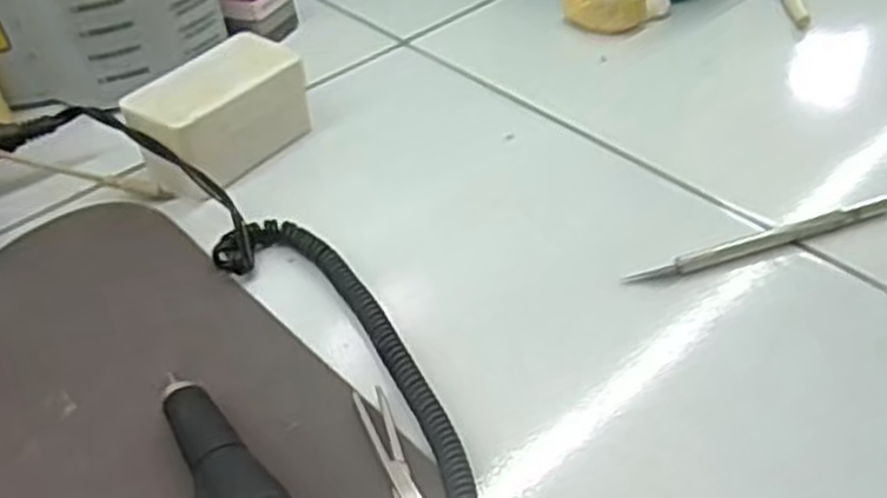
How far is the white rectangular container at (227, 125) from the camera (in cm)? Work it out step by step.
Opposite edges: (145, 160), (304, 71)
Physical size: about 9.0 cm
Size in pixels = sqrt((304 - 145)^2 + (160 - 71)^2) = 182 px
Focal length: about 870 px
Depth = focal length * physical size / size in pixels = 870 * 9.0 / 182 = 43.0 cm
